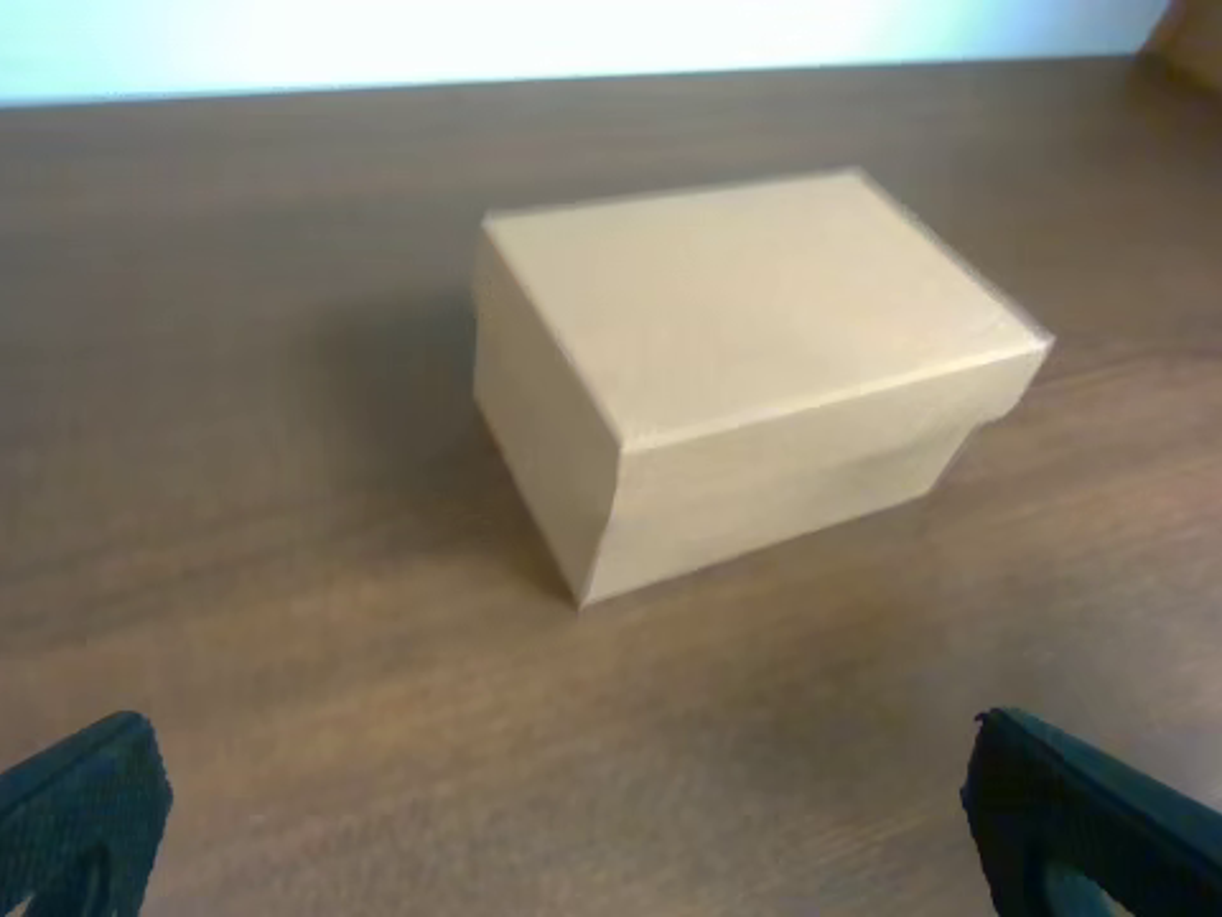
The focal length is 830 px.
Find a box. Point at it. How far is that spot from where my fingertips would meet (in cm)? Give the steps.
Where the fingertips would meet: at (567, 753), depth ~ 9.5 cm
Box: at (747, 360), depth ~ 29.7 cm
Forward = object depth - fingertip depth = 29.7 - 9.5 = 20.2 cm
Right of the fingertips ~ 6.2 cm
Down from the fingertips ~ -7.0 cm
Distance = sqrt(forward**2 + right**2 + down**2) = sqrt(20.2**2 + 6.2**2 + (-7.0)**2) = 22.3 cm
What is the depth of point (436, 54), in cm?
61.3
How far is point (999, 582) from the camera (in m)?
0.379
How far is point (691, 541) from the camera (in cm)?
33.5
